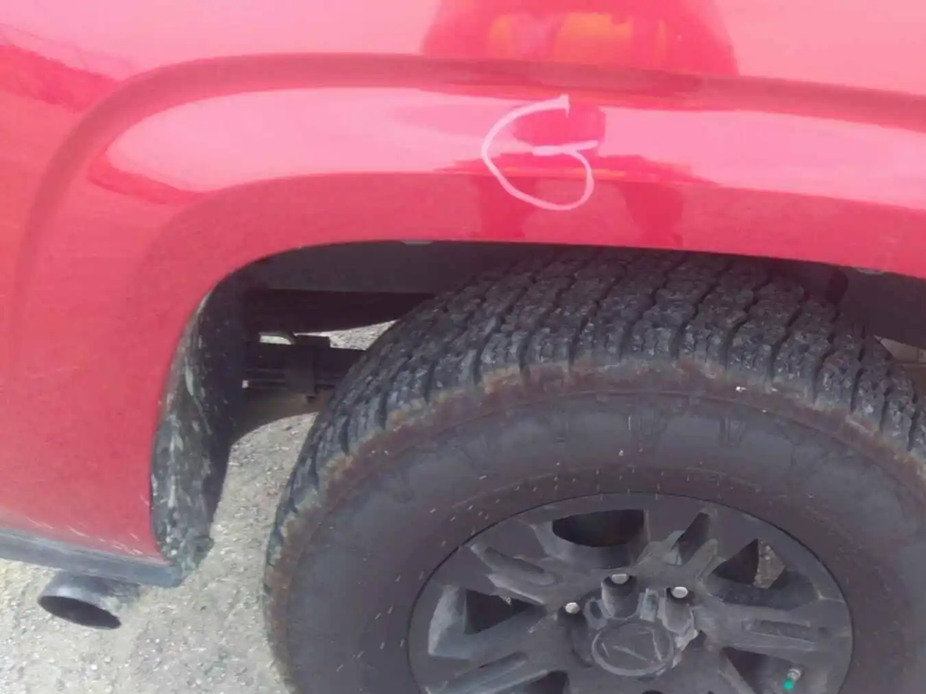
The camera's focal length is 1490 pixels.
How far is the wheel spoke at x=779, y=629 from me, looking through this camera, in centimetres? The camera sees the wheel spoke at x=779, y=629 at a depth of 153.9 cm.
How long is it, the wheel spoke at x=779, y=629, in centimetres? The object referred to as the wheel spoke at x=779, y=629 is roughly 16.0 cm long.
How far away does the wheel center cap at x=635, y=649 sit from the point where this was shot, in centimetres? From the lens, the wheel center cap at x=635, y=649 is about 153.0 cm away.
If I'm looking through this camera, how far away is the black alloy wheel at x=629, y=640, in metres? From where the picture was taken, the black alloy wheel at x=629, y=640 is about 1.524 m away.
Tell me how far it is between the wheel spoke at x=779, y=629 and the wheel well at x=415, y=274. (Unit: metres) The straight-line distance between the wheel spoke at x=779, y=629 and the wheel well at x=415, y=274 is 0.534 m.
